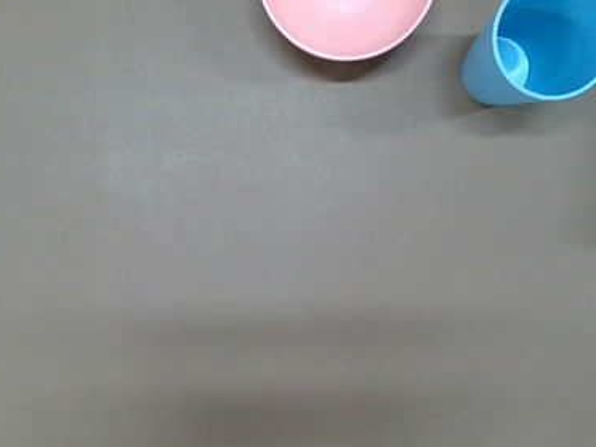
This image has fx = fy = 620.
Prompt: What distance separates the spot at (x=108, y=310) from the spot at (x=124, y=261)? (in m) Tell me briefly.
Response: 0.045 m

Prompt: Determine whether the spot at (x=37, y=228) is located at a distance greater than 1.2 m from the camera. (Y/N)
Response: N

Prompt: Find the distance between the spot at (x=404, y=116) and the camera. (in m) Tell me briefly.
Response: Around 0.544 m.

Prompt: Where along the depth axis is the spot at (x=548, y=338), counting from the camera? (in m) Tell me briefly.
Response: Roughly 0.557 m.

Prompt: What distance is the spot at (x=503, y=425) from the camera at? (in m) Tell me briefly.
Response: 0.556 m.

